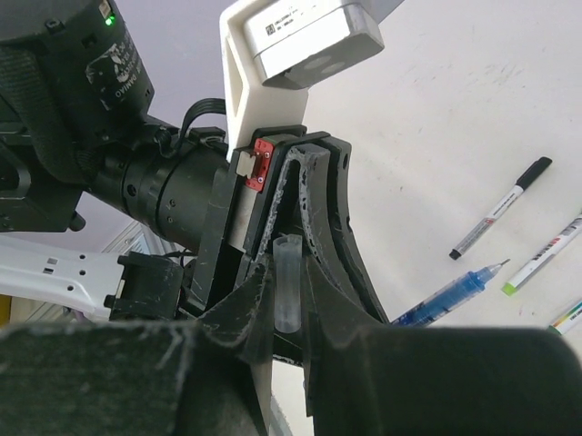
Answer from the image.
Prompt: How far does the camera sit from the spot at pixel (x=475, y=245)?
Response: Close to 14.2in.

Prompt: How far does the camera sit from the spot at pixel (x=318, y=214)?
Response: Close to 5.7in.

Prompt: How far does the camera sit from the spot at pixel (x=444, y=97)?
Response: Close to 18.6in.

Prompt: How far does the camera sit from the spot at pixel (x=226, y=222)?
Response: Close to 5.7in.

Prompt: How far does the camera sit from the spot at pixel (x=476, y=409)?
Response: Close to 1.2in.

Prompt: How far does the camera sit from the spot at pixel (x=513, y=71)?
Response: Close to 17.3in.

